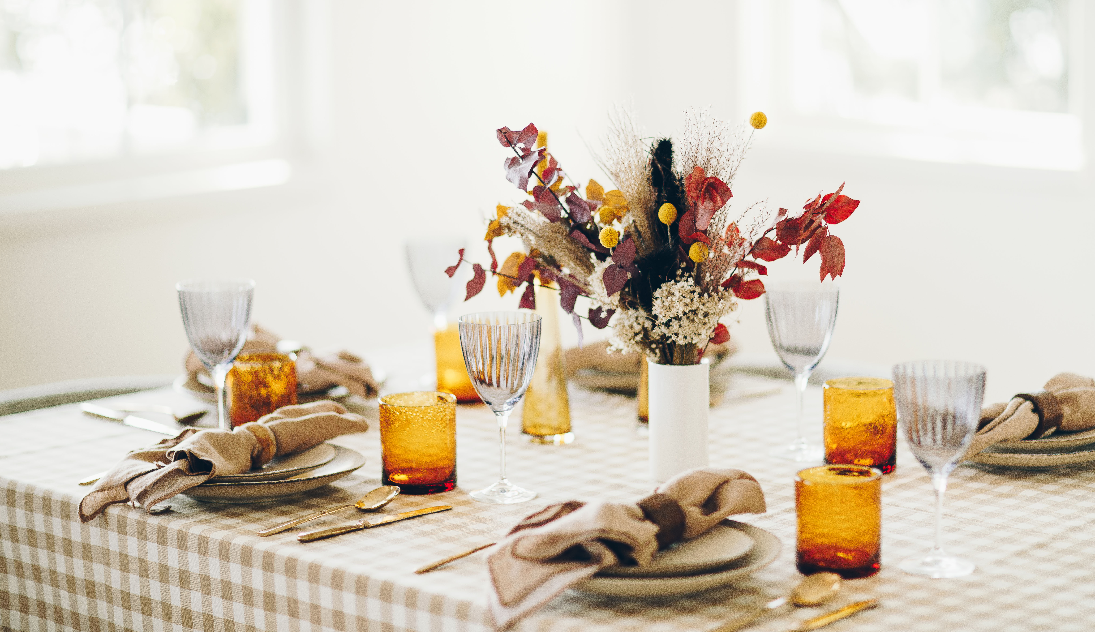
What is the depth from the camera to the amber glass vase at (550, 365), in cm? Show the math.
Opposite edges: (538, 287), (555, 444)
Real size across the line of sight ~ 18.4 cm
Apparent size = sqrt((555 - 538)**2 + (444 - 287)**2) = 158 px
Focal length ~ 2290 px
Distance from the camera = focal length * real size / apparent size = 2290 * 18.4 / 158 = 266.7 cm
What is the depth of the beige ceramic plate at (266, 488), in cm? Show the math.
Opposite edges: (197, 499), (359, 452)
Real size across the line of sight ~ 17.4 cm
Apparent size = sqrt((359 - 197)**2 + (499 - 452)**2) = 169 px
Distance from the camera = focal length * real size / apparent size = 2290 * 17.4 / 169 = 235.8 cm
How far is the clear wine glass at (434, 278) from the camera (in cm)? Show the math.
Opposite edges: (438, 237), (438, 329)
Real size across the line of sight ~ 11.8 cm
Apparent size = 329 - 237 = 92 px
Distance from the camera = focal length * real size / apparent size = 2290 * 11.8 / 92 = 293.7 cm
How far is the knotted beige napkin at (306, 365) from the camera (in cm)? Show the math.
Opposite edges: (184, 360), (378, 385)
Real size across the line of sight ~ 24.3 cm
Apparent size = sqrt((378 - 184)**2 + (385 - 360)**2) = 196 px
Distance from the camera = focal length * real size / apparent size = 2290 * 24.3 / 196 = 283.9 cm
